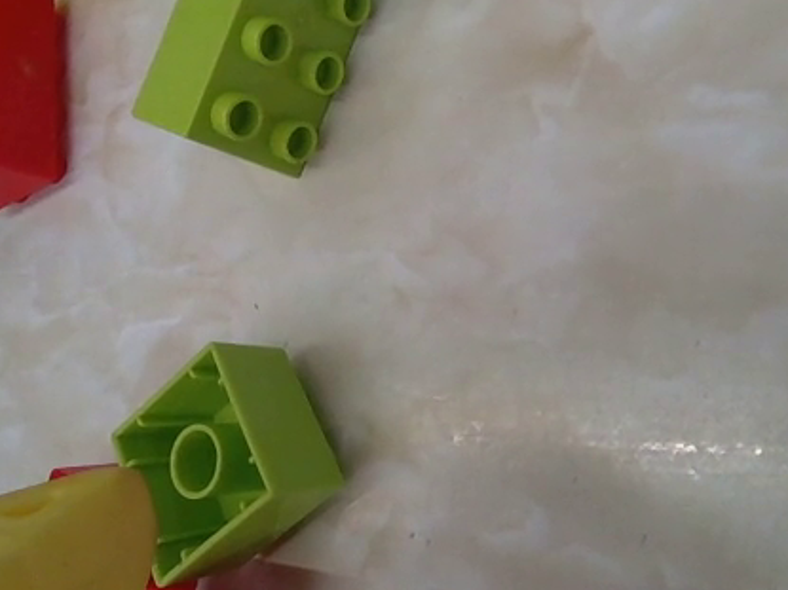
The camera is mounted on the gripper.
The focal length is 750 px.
| the small lime brick lateral position vs fingertips | 2.0 in left. |
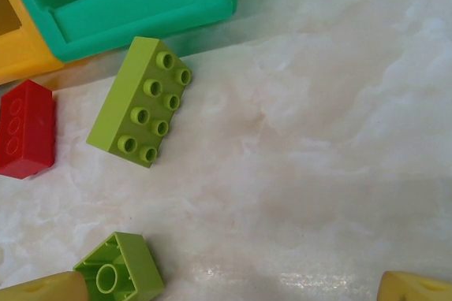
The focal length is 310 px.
| the red brick at column 24, row 128 lateral position vs fingertips | 5.4 in left. |
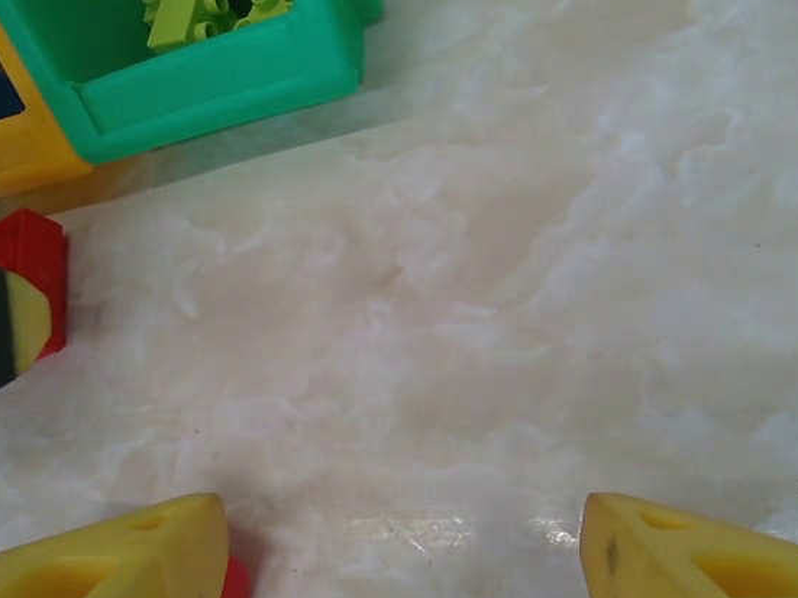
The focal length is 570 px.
| the teal container at column 200, row 76 lateral position vs fingertips | 2.8 in left. |
